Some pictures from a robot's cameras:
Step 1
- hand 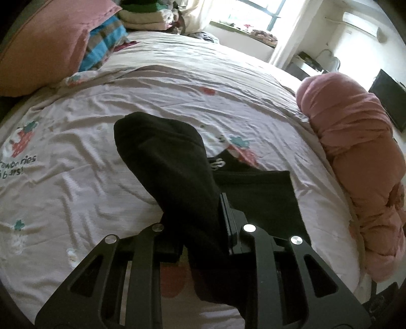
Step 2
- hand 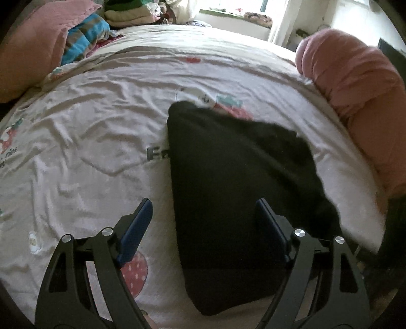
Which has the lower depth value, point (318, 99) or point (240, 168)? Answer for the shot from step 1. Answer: point (240, 168)
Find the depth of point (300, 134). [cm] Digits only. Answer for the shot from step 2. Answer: 28.7
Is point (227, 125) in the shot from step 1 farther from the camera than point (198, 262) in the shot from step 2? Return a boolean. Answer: True
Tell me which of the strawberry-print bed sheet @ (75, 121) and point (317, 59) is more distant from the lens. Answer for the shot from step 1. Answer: point (317, 59)
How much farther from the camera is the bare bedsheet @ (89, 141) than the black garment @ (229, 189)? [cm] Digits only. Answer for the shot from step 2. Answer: 5.7
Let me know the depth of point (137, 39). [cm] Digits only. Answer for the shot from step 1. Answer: 78.4
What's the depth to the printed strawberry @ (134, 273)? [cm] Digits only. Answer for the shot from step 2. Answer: 11.7
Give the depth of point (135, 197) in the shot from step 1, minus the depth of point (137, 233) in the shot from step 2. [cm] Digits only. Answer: 15.2
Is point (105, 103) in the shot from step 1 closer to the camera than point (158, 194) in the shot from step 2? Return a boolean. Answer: False
